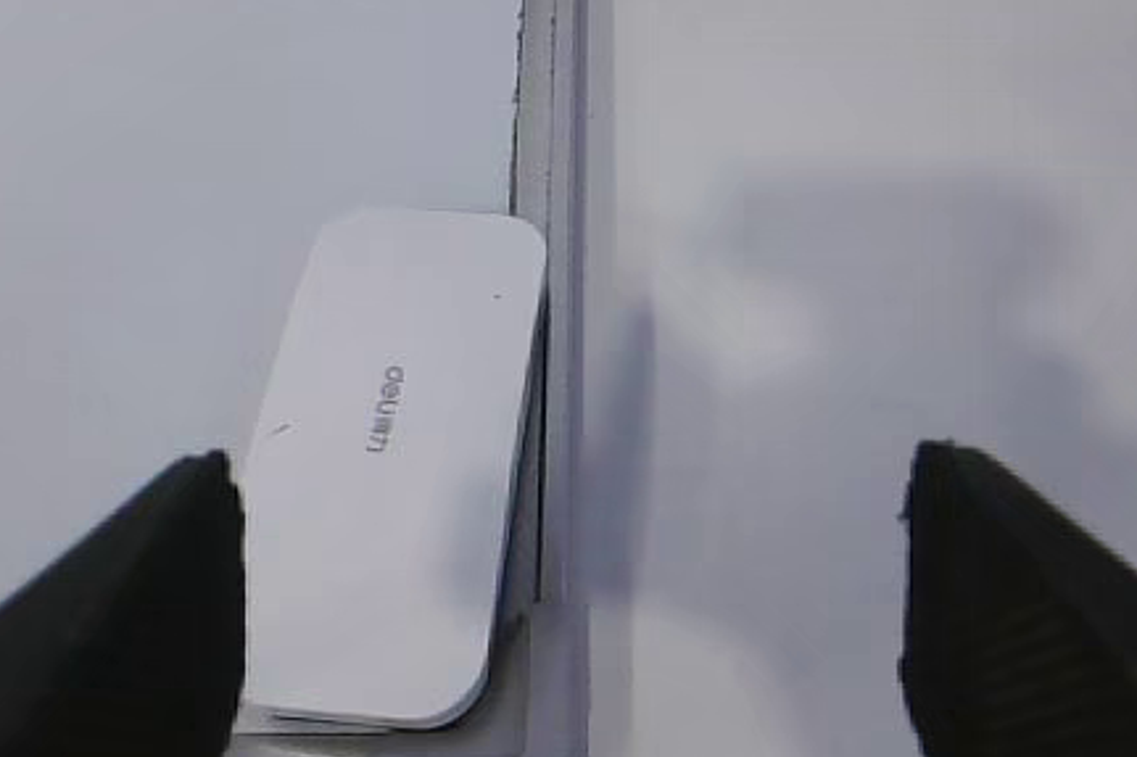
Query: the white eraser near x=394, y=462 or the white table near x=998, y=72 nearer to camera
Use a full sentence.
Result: Looking at the white eraser near x=394, y=462 and the white table near x=998, y=72, what sits nearer the lens is the white eraser.
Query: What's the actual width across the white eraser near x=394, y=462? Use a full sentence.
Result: From the image, the width of the white eraser near x=394, y=462 is estimated at 0.063 meters.
